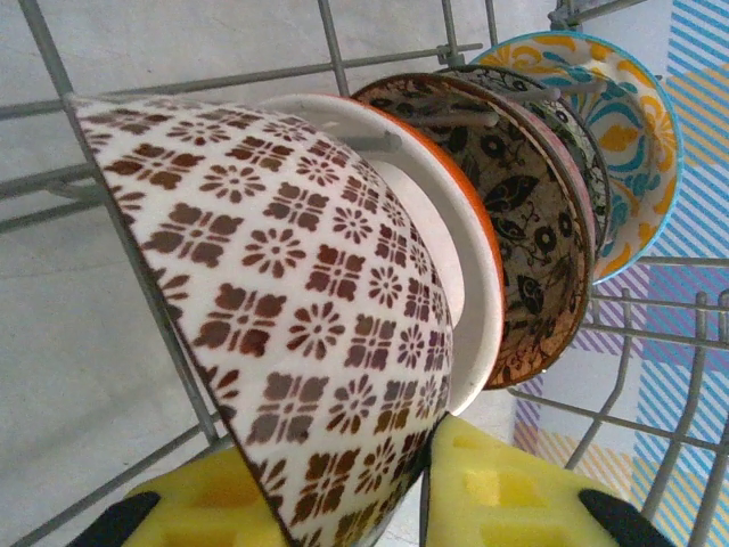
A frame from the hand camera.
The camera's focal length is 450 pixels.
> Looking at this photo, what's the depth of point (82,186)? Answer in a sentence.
The camera sees point (82,186) at a depth of 164 millimeters.
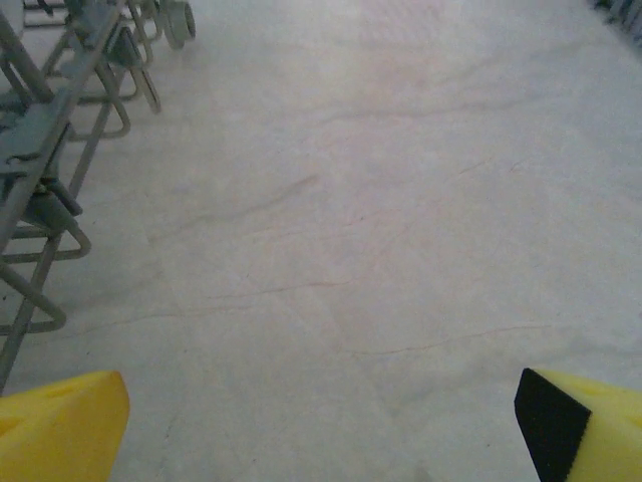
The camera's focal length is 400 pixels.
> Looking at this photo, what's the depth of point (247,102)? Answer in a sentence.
The camera sees point (247,102) at a depth of 263 millimeters.
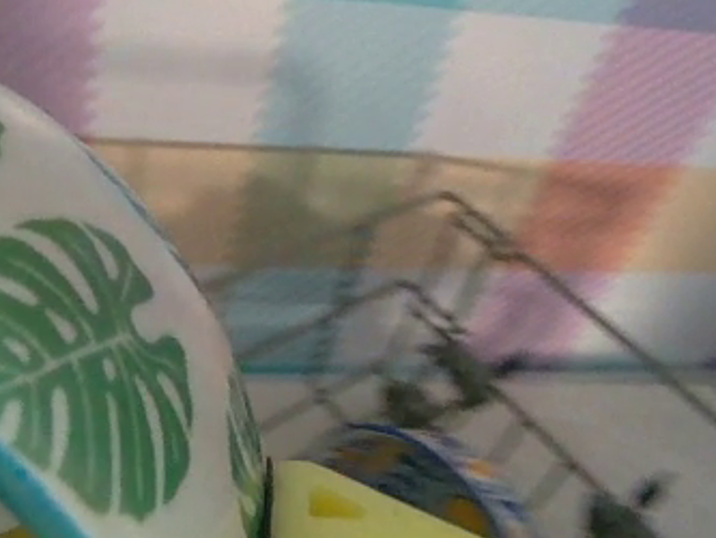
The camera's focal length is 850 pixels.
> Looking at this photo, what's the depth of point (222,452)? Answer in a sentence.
The camera sees point (222,452) at a depth of 73 millimeters.
